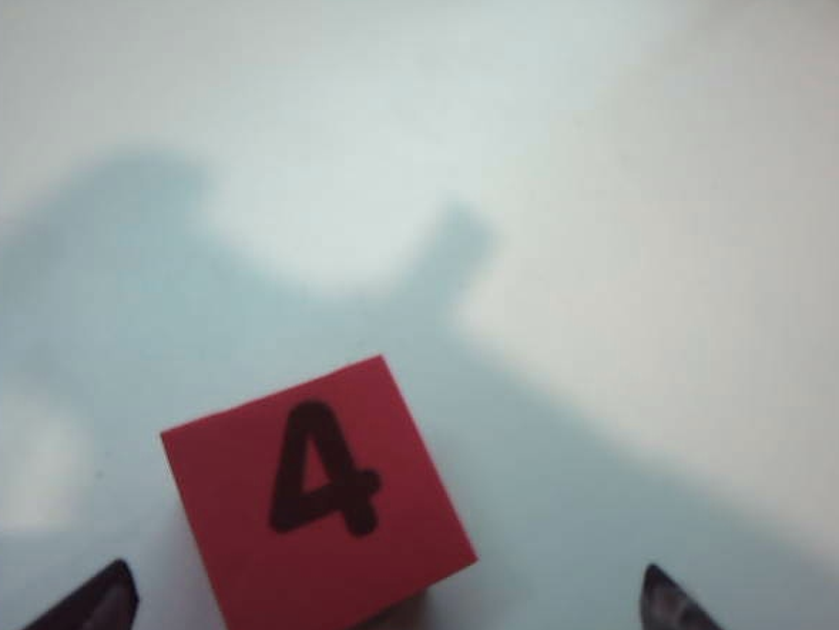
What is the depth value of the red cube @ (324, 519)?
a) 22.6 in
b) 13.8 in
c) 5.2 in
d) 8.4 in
c
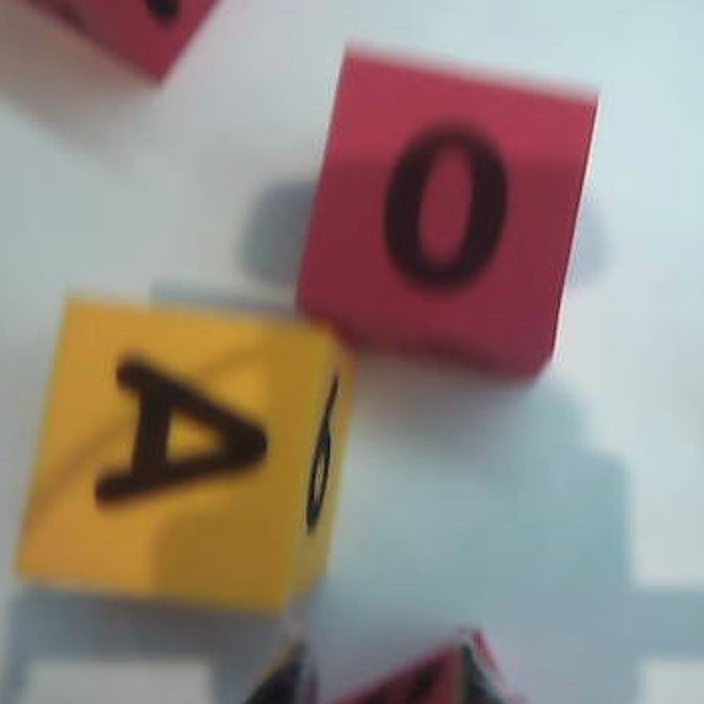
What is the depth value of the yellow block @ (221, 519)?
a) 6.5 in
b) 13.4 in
a
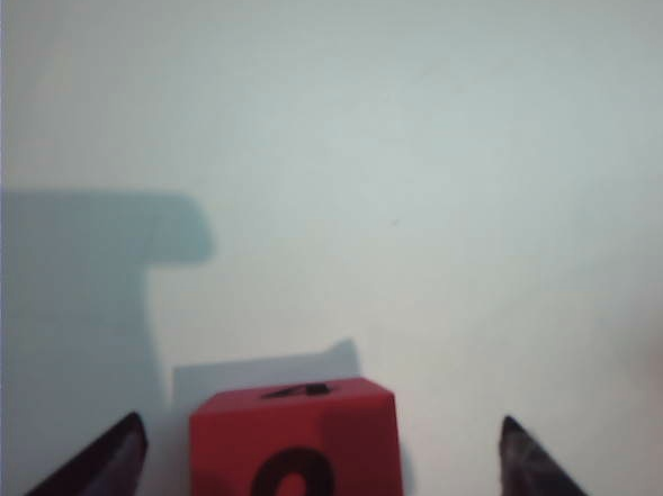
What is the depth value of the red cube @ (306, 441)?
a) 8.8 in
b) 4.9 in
b
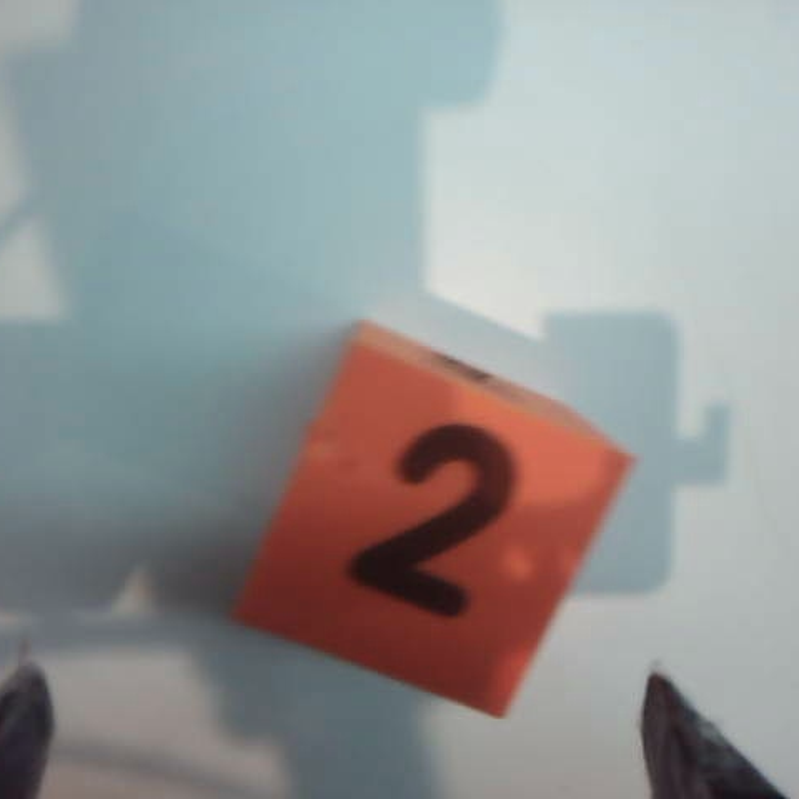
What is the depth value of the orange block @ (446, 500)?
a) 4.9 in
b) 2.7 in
a
